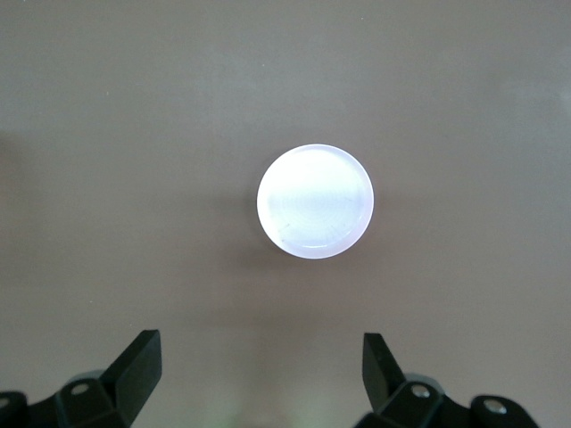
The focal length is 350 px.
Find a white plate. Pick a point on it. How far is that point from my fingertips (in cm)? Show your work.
Where the fingertips would meet: pixel (265, 341), depth ~ 16.4 cm
White plate: pixel (316, 201), depth ~ 56.2 cm
Forward = object depth - fingertip depth = 56.2 - 16.4 = 39.8 cm
Right of the fingertips ~ 5.7 cm
Down from the fingertips ~ -8.2 cm
Distance = sqrt(forward**2 + right**2 + down**2) = sqrt(39.8**2 + 5.7**2 + (-8.2)**2) = 41.0 cm
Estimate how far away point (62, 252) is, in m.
0.576
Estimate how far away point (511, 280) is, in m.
0.602
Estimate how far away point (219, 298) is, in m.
0.600
